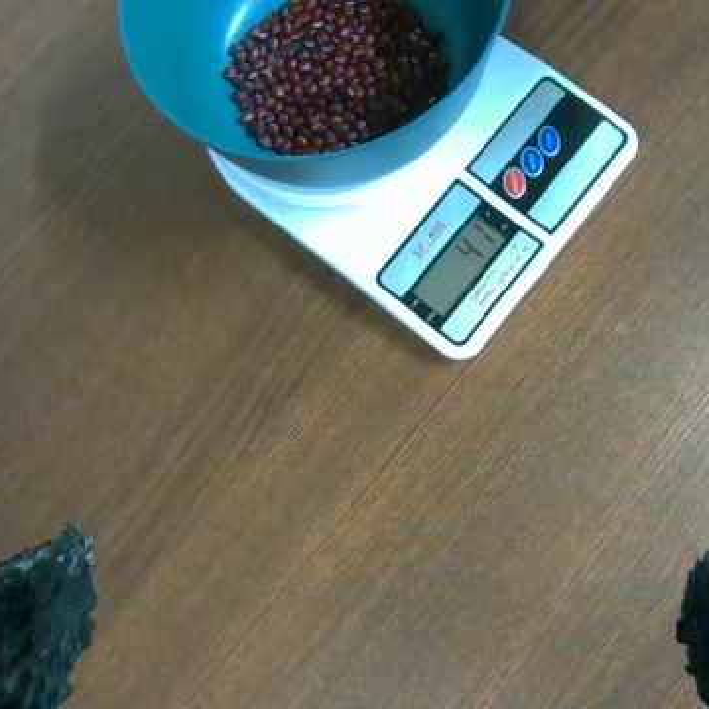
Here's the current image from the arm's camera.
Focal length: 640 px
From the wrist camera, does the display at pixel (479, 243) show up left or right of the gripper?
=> right
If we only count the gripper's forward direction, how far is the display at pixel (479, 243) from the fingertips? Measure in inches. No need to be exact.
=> 10
